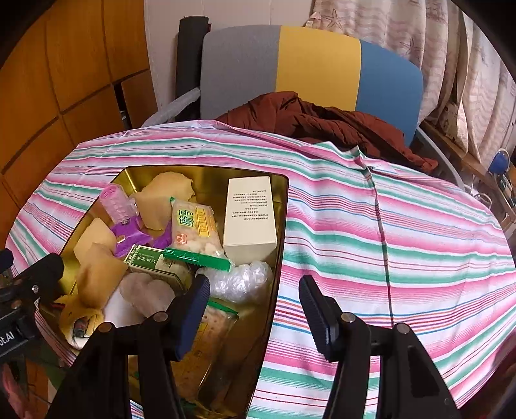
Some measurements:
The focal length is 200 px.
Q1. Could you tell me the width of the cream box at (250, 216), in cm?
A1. roughly 5.0 cm

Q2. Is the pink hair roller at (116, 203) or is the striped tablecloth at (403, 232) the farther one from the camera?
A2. the striped tablecloth

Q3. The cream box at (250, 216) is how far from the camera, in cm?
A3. roughly 19.7 cm

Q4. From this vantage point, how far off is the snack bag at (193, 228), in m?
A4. roughly 0.191 m

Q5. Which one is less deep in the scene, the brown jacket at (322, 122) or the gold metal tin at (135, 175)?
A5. the gold metal tin

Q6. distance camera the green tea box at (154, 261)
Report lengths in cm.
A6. roughly 18.9 cm

